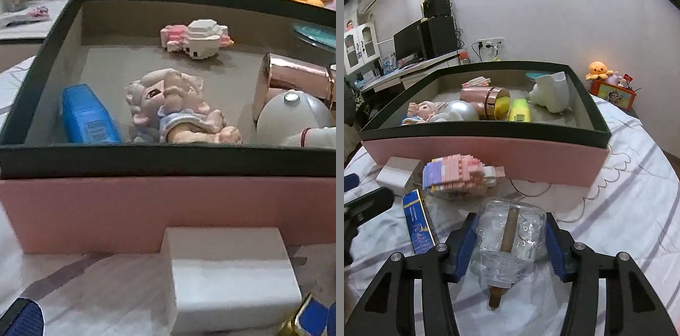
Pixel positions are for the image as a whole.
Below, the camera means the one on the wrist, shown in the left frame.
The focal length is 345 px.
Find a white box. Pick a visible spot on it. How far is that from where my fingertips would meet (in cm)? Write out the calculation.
Where the fingertips would meet: at (180, 292), depth ≈ 13.1 cm
White box: at (230, 276), depth ≈ 12.4 cm
Forward = object depth - fingertip depth = 12.4 - 13.1 = -0.7 cm
Right of the fingertips ≈ 1.8 cm
Down from the fingertips ≈ -0.8 cm
Distance = √(forward² + right² + down²) = √((-0.7)² + 1.8² + (-0.8)²) = 2.1 cm
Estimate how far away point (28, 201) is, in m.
0.117
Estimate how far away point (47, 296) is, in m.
0.127
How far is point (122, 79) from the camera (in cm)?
23.7
